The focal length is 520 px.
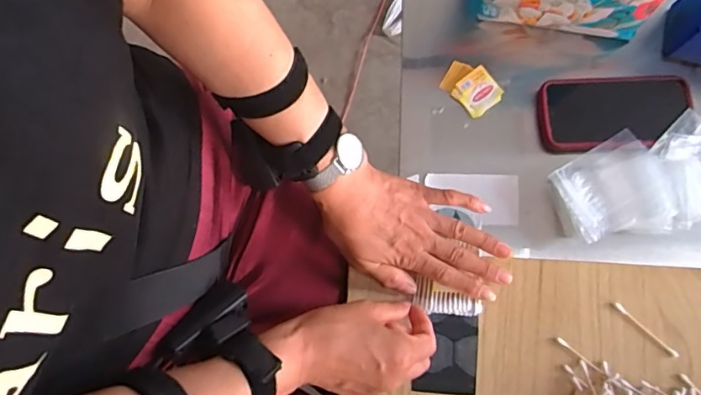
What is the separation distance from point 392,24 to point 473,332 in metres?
0.855

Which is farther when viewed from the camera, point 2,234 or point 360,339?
point 360,339

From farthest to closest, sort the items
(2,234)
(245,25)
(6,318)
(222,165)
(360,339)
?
(222,165) > (360,339) > (245,25) > (6,318) > (2,234)

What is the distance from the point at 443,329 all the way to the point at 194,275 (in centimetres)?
24.4

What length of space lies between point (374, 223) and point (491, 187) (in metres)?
0.195

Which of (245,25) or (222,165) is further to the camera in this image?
(222,165)

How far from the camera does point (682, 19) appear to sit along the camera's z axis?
1.986ft

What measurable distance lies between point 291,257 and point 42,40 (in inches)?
12.73

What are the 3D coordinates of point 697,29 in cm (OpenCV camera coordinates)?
(38.4, -18.6, 57.6)

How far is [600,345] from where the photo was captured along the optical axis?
1.654 ft

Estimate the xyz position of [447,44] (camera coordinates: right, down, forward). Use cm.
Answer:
(13.0, -20.5, 69.9)

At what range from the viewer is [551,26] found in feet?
2.036

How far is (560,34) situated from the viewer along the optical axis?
647 mm

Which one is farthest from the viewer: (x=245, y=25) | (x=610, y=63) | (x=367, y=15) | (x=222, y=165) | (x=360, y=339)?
(x=367, y=15)

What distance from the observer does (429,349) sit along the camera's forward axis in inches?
17.82

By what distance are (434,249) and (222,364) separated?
0.222 metres

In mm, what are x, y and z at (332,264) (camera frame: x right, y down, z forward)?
(-18, 67, 521)

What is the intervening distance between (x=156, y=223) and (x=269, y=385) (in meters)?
0.145

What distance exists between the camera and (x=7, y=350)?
0.764 ft

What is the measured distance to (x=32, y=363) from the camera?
0.256 metres

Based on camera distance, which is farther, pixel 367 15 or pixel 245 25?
pixel 367 15

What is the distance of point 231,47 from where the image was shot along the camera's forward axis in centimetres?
36.3

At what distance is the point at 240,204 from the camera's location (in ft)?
1.604
